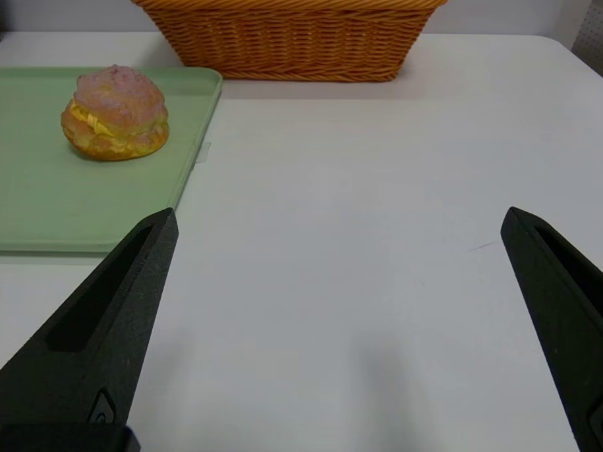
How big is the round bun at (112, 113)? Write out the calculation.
Physical size ~ 7.9 cm
Edge pixels: (61, 124), (164, 103)
Size in the image = sqrt((164 - 61)**2 + (124 - 103)**2) = 105 px
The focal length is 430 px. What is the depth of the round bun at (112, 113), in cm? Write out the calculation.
Depth = focal length * physical size / size in the image = 430 * 7.9 / 105 = 32.4 cm
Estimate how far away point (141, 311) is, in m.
0.094
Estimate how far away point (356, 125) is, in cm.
38.2
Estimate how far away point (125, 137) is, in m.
0.322
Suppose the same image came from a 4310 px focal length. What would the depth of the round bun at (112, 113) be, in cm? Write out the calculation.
Depth = focal length * physical size / size in the image = 4310 * 7.9 / 105 = 324.3 cm
